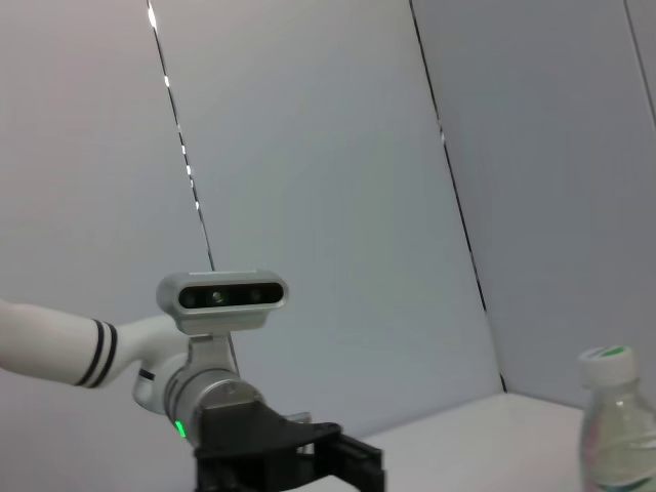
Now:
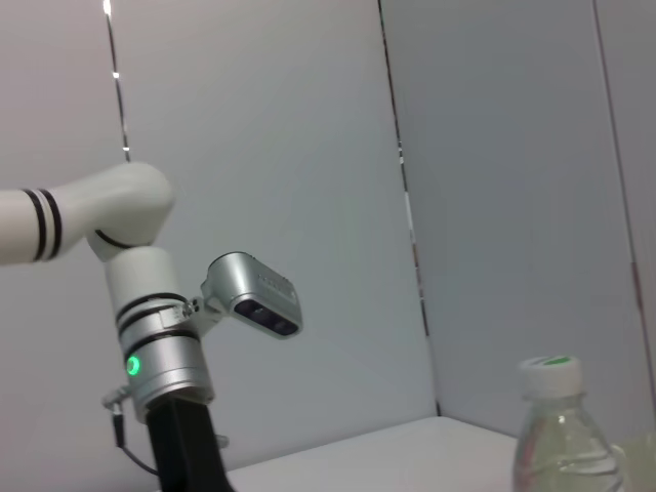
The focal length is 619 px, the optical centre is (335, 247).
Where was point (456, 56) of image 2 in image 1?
[493, 47]
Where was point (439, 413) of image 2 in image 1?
[504, 388]
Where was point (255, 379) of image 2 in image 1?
[326, 371]
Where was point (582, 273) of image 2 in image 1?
[634, 250]
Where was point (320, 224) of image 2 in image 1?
[373, 220]
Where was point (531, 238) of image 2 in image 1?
[581, 219]
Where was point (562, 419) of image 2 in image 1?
[620, 403]
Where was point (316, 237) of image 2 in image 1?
[370, 232]
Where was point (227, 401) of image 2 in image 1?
[302, 392]
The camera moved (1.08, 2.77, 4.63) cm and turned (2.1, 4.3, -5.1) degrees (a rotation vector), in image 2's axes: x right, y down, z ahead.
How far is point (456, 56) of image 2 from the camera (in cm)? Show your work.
Same point in image 1: (493, 47)
Lens distortion: small
Without the rotation = (493, 47) rotated by (-2.1, -4.3, 5.1) degrees = (459, 87)
Shift in y = 87 - 56 = 31 px
Pixels from centre = 87 - 247 = -160 px
Depth = (focal length * move down - pixels from centre * move ahead) / shift = (619 * 2.77 - (-160) * 4.63) / 31 = (1714.63 - (-740.8)) / 31 = 2455.43 / 31 = 79.2 cm
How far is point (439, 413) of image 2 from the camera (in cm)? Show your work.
Same point in image 1: (504, 388)
Lens distortion: small
Without the rotation = (504, 388) rotated by (-2.1, -4.3, 5.1) degrees = (442, 422)
Shift in y = 422 - 413 = 9 px, too small to triangulate
Depth by eye ≈ 95.1 cm
